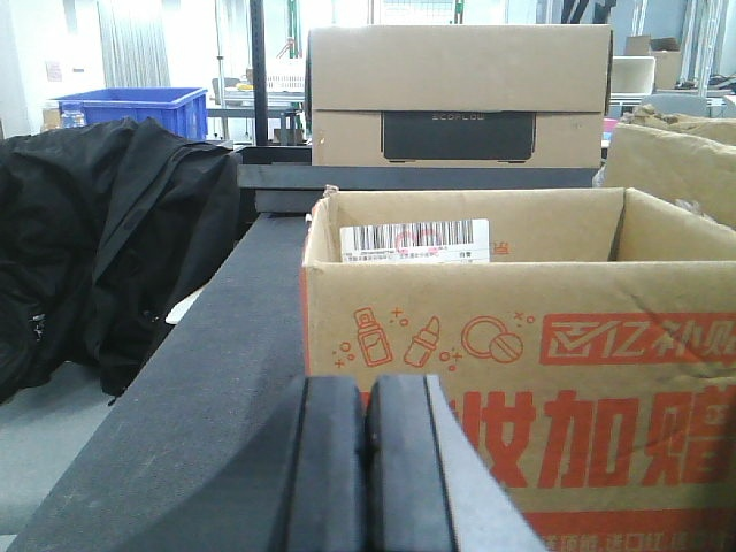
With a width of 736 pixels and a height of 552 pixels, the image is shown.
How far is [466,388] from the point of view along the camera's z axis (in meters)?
0.245

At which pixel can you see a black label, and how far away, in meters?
(459, 138), 0.916 meters

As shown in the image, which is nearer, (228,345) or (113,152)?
(228,345)

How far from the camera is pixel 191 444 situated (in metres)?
0.378

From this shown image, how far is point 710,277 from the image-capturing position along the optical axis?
0.226 m

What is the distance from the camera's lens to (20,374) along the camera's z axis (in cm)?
103.2

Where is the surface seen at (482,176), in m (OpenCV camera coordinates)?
(0.206, -0.119, 0.916)

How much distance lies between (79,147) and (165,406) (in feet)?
2.612

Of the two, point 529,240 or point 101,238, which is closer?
point 529,240

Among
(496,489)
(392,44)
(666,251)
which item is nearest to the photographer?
(496,489)

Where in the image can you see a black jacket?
(104, 242)

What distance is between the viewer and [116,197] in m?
1.040

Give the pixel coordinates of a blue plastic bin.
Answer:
(132, 109)

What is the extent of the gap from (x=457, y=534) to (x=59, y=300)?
44.81 inches

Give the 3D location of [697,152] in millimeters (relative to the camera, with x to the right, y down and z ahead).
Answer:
(219, -63, 366)

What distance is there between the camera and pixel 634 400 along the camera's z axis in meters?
0.241

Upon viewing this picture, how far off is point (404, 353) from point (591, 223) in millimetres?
201

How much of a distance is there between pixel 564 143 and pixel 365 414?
924 millimetres

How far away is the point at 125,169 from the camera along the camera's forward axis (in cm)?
105.2

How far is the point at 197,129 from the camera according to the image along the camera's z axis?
5.714ft
